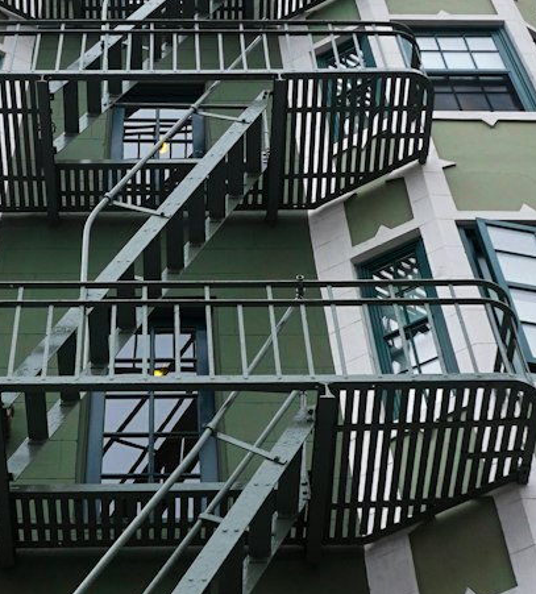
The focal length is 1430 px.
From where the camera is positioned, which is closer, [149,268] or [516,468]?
[516,468]

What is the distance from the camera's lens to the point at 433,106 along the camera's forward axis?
52.9ft

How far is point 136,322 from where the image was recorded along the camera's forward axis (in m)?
13.1

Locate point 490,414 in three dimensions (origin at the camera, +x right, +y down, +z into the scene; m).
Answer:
(1.71, 0.90, 11.05)

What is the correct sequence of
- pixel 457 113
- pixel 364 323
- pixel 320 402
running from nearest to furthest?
pixel 320 402 < pixel 364 323 < pixel 457 113

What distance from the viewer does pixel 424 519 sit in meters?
11.2

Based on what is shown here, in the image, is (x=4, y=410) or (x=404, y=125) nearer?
(x=4, y=410)

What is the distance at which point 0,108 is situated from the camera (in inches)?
579

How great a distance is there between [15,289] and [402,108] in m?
4.41

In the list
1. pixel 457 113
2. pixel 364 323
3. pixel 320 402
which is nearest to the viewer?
pixel 320 402

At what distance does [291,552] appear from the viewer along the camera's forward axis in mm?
11175

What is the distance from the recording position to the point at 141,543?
36.7 ft

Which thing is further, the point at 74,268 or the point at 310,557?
the point at 74,268

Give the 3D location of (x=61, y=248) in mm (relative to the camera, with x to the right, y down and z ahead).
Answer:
(-2119, -497, 14653)

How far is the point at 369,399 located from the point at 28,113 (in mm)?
5437

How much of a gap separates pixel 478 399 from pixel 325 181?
483 centimetres

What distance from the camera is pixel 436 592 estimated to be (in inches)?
421

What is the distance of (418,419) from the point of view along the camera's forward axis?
1061 cm

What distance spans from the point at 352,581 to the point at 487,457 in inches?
55.7

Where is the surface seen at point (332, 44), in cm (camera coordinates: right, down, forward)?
(79, -309, 1786)

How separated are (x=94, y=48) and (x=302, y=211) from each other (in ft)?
11.0

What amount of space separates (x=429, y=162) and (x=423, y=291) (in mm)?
2113

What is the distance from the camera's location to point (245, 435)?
12.1 m
